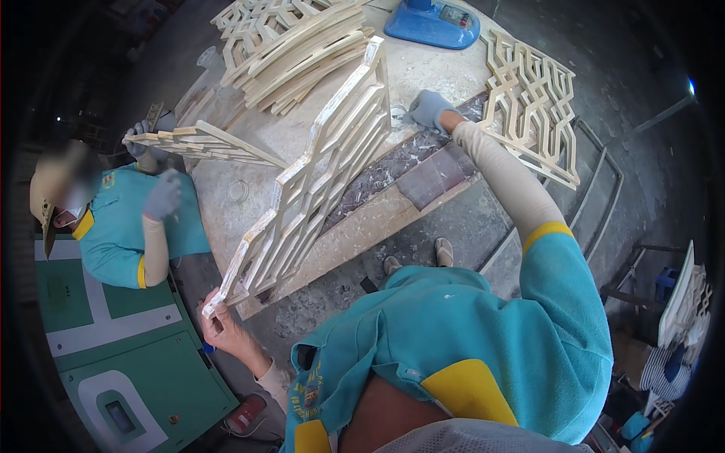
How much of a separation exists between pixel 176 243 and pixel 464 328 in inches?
32.64

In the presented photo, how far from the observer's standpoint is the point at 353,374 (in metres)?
0.19

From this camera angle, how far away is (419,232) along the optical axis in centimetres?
135.6

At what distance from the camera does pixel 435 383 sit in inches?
5.23

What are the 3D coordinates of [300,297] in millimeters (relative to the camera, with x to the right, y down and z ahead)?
(-466, 459, 1511)

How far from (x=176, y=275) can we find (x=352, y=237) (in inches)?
96.01

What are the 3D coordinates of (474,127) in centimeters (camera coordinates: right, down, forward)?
(17.4, -16.9, 32.4)

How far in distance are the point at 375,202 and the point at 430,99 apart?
10.64 inches

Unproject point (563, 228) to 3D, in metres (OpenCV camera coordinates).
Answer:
(0.250, -0.004, 0.218)

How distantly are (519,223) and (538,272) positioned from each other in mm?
116

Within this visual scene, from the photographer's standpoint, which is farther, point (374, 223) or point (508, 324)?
point (374, 223)

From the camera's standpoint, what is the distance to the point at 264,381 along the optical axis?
11.67 inches

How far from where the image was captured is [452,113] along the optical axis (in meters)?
0.35

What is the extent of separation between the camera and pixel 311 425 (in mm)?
147

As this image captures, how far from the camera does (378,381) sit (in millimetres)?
186

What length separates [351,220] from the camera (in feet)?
1.83

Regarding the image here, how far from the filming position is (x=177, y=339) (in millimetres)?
1264

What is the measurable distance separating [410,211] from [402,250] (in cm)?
87.5

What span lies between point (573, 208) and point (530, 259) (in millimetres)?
1505
